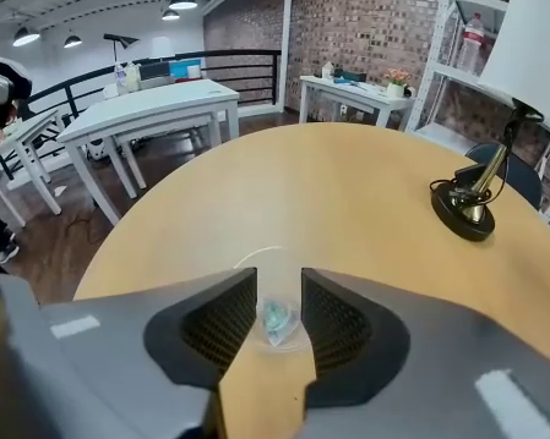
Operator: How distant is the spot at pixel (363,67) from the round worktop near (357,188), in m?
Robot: 2.035 m
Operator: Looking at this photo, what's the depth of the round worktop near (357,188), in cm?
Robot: 30.2 cm
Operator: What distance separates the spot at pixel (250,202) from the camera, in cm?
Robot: 27.8 cm
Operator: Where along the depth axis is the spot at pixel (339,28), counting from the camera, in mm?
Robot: 1304 mm
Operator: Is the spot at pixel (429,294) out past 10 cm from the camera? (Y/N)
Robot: Y
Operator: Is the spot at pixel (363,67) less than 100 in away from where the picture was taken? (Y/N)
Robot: Y
